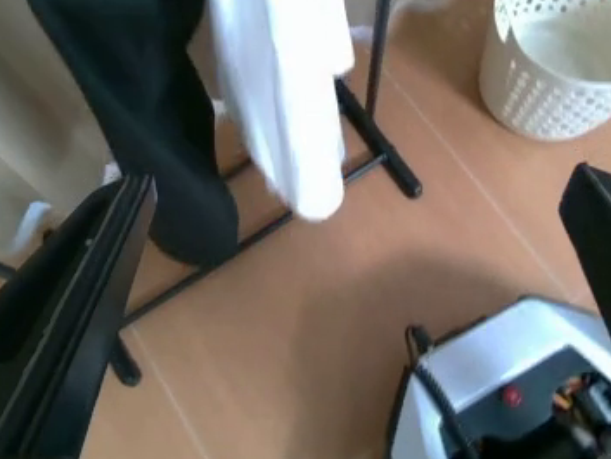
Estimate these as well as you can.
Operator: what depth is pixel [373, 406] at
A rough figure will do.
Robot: About 1.17 metres.
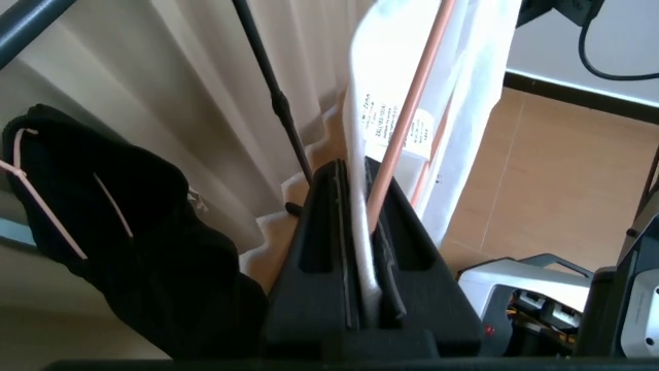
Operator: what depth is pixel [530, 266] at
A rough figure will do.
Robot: About 1.00 metres.
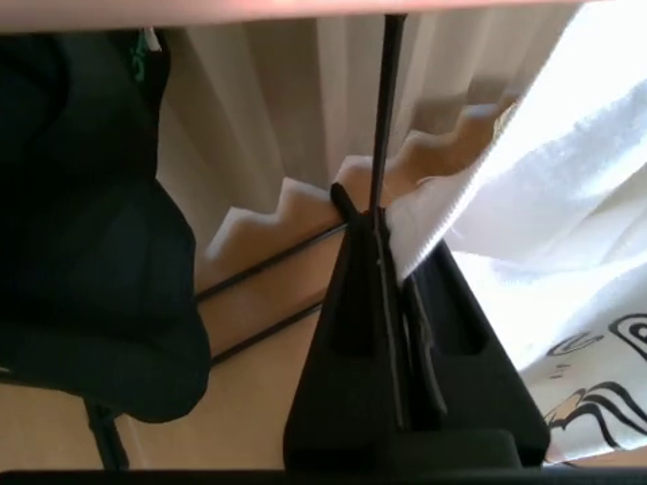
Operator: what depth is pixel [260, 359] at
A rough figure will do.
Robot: About 1.10 metres.
